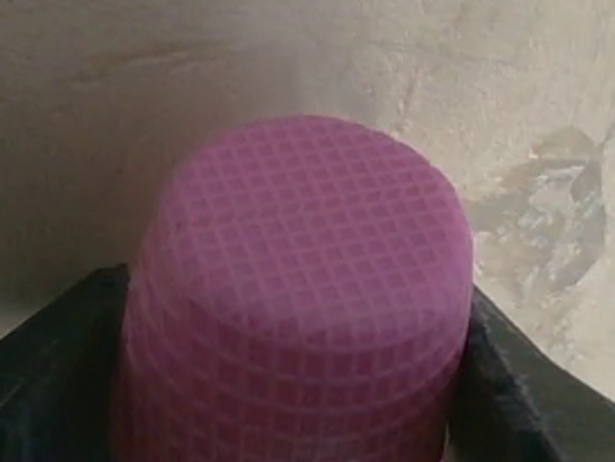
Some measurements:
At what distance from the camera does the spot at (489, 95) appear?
It's 17.4 cm away.
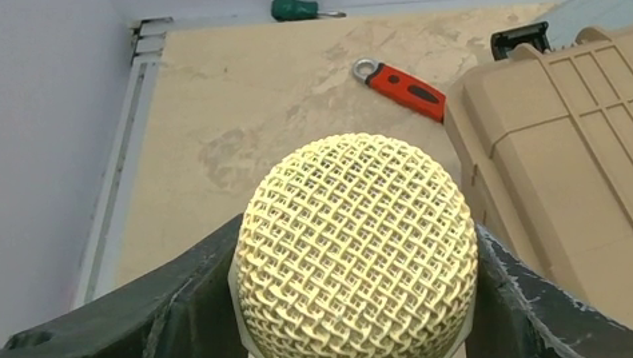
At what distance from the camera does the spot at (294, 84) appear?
It's 68.4 cm away.
